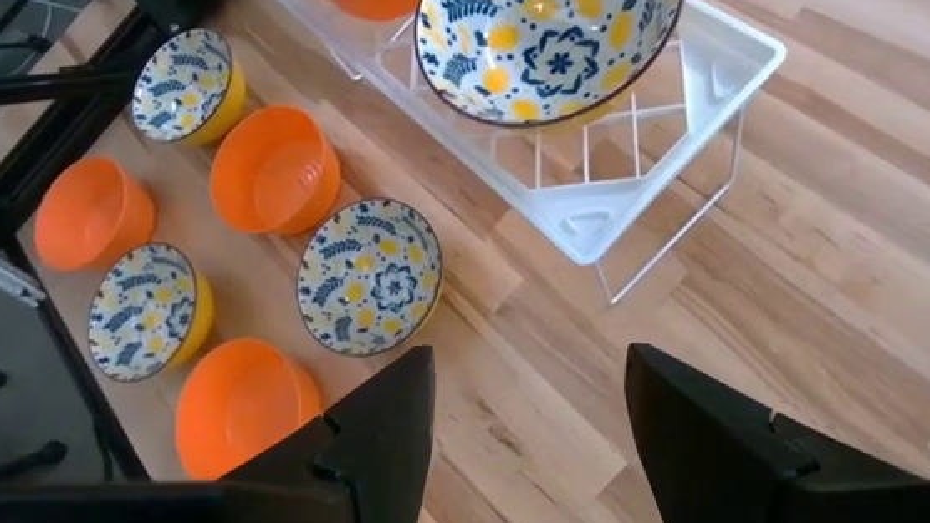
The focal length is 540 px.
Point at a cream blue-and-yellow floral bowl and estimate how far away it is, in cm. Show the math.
Position in the image: (368, 279)
Opposite edges: (312, 334), (426, 220)
Apparent span = sqrt((426 - 312)**2 + (334 - 220)**2) = 161 px
Real span ~ 12.1 cm
Distance from the camera = focal length * real span / apparent span = 540 * 12.1 / 161 = 40.6 cm
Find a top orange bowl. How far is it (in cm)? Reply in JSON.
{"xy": [250, 400], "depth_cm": 46.3}
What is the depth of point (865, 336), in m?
0.341
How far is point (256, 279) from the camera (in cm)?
50.1
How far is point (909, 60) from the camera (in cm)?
37.0
